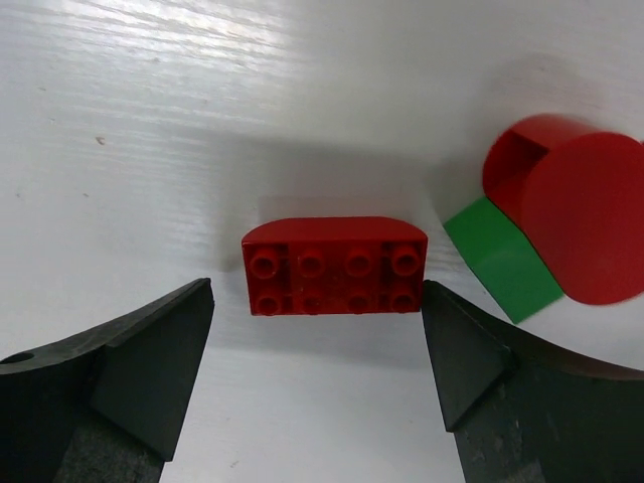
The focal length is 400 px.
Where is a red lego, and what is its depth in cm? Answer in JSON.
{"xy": [358, 264], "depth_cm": 13.3}
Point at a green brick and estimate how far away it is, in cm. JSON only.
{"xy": [495, 249], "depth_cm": 12.2}
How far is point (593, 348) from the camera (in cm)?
18.2
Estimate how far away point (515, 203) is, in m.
0.121
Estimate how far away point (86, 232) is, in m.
0.151
